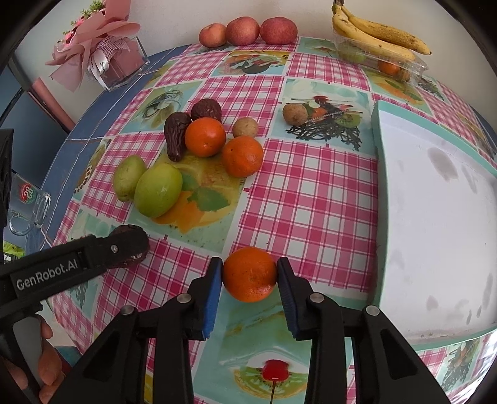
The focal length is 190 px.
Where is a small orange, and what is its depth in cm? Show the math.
Location: (242, 153)
Edge pixels: (221, 156), (262, 156)
Apparent size = 262 − 221 = 41 px
Physical size ≈ 3.4 cm
Distance from the camera = focal length × physical size / apparent size = 190 × 3.4 / 41 = 15.8 cm
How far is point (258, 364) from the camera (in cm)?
10.9
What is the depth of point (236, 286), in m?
0.11
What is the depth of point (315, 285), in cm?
12.8
